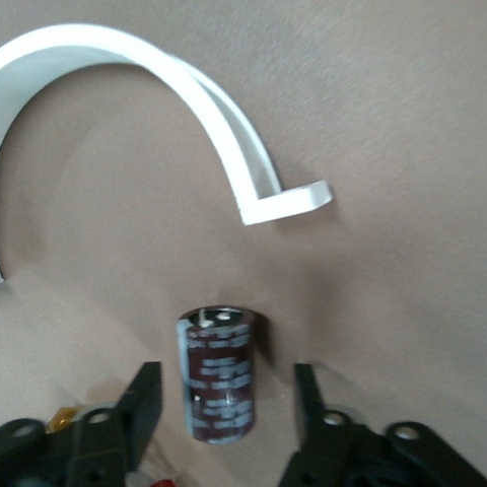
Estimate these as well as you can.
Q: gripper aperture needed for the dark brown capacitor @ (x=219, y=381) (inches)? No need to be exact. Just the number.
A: 1
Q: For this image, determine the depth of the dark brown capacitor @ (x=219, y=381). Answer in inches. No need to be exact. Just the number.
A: 6
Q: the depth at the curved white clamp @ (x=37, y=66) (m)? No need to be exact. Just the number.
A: 0.16
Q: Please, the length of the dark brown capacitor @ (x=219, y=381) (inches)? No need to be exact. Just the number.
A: 2
